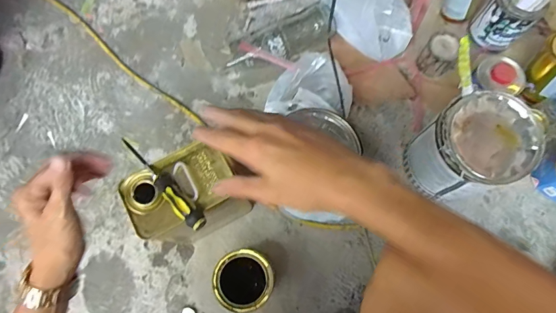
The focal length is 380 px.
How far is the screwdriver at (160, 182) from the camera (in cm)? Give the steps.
Edge pixels: (122, 137), (202, 227)
Actual size across the view ≈ 18.1 cm
Apparent size = √((202 − 122)² + (227 − 137)²) = 120 px
Distance = focal length × actual size ÷ apparent size = 380 × 18.1 ÷ 120 = 57.3 cm
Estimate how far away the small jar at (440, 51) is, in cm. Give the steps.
Edge pixels: (438, 32), (438, 77)
Actual size across the view ≈ 9.9 cm
Apparent size = 77 − 32 = 45 px
Distance = focal length × actual size ÷ apparent size = 380 × 9.9 ÷ 45 = 83.6 cm
